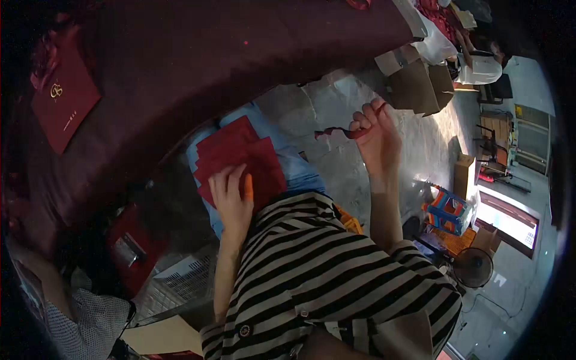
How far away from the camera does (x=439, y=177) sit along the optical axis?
152.3 cm

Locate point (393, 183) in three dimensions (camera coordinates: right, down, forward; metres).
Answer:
(0.194, -0.001, 0.280)

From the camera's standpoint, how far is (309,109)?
0.980 m

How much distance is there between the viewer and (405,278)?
0.172 meters

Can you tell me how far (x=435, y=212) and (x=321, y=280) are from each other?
7.063ft

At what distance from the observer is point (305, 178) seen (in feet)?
1.533

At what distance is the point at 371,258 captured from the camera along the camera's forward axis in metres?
0.220

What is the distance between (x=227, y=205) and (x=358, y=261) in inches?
9.25

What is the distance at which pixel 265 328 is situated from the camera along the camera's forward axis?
180mm

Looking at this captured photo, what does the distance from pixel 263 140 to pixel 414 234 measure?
209.7 cm

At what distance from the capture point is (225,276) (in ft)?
1.073

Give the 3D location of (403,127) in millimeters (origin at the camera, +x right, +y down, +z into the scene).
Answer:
(993, -461, 1228)

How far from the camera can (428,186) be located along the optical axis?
60.15 inches

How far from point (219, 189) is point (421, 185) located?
199.1cm

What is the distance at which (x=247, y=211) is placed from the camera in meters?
0.343

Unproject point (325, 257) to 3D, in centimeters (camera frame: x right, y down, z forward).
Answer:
(6.0, 10.5, 24.0)

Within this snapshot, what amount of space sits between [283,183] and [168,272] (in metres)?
1.176
